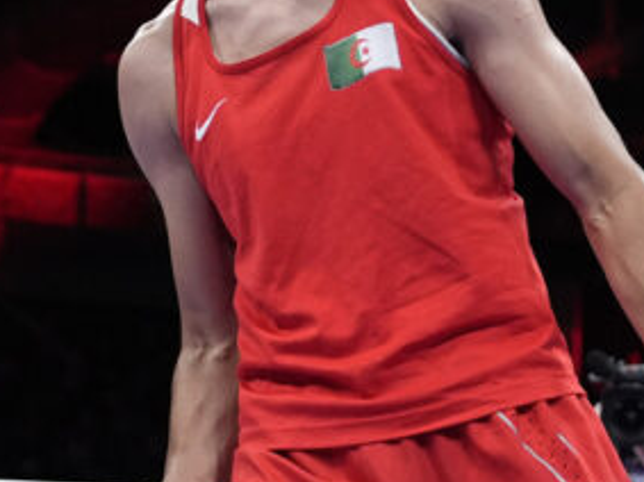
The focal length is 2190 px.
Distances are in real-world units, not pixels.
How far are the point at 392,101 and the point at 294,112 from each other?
3.3 inches

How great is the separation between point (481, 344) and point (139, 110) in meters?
0.41

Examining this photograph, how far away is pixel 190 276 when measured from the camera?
202 cm

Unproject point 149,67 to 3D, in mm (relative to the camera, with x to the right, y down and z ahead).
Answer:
(-158, -159, 1996)

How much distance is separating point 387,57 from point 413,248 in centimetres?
16

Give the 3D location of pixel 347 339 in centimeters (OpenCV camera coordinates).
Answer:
(2, 8, 181)

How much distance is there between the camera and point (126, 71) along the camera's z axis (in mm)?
2010

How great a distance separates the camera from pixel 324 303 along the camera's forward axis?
1823 millimetres

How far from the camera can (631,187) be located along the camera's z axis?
1.79 m

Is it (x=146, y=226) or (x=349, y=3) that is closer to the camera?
(x=349, y=3)

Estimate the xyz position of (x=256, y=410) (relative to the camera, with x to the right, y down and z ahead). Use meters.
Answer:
(-0.06, 0.14, 1.87)

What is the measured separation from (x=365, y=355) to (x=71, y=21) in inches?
356

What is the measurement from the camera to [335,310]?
5.96 feet

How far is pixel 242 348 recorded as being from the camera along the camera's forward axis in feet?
6.22

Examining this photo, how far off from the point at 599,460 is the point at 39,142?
1108cm

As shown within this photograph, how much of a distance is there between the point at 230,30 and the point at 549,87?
0.99 feet

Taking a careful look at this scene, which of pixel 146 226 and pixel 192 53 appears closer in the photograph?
pixel 192 53

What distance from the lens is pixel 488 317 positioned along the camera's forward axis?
1806 mm

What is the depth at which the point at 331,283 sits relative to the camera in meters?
1.83

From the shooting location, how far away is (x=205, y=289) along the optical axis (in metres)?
2.02

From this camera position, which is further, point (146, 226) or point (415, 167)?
point (146, 226)
